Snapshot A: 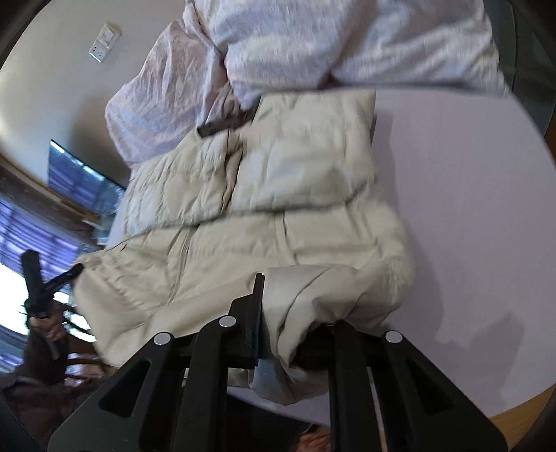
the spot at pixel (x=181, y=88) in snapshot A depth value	410 millimeters.
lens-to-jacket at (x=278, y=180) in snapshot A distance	232 millimeters.
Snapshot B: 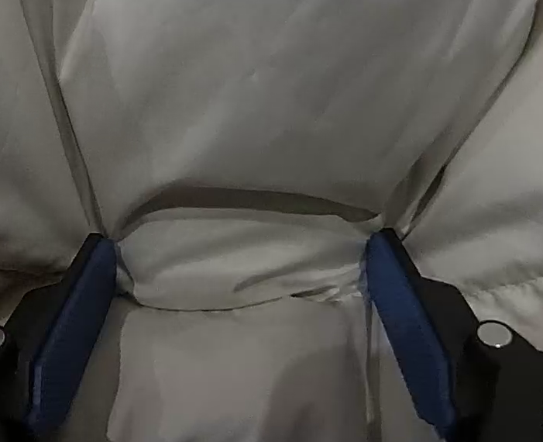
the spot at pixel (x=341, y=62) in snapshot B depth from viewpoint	88 millimeters.
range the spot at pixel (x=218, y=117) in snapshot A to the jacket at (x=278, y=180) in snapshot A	323 millimeters.
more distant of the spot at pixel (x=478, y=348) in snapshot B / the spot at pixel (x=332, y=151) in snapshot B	The spot at pixel (x=332, y=151) in snapshot B.
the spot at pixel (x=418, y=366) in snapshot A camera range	50 millimeters.
